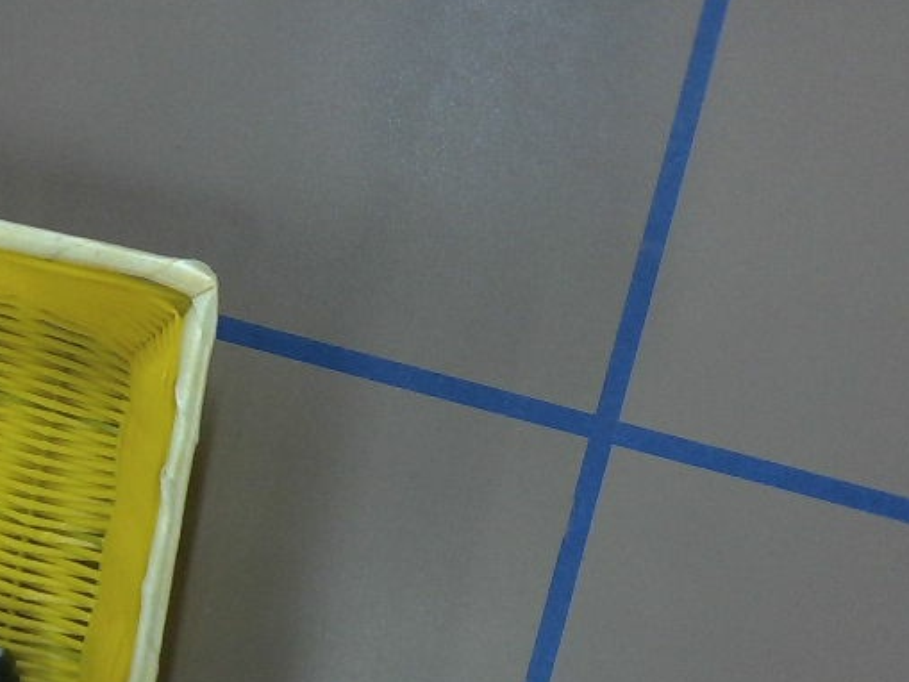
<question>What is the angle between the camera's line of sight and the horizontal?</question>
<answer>approx. 82 deg</answer>
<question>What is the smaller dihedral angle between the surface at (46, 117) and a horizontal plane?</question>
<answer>approx. 0 deg</answer>
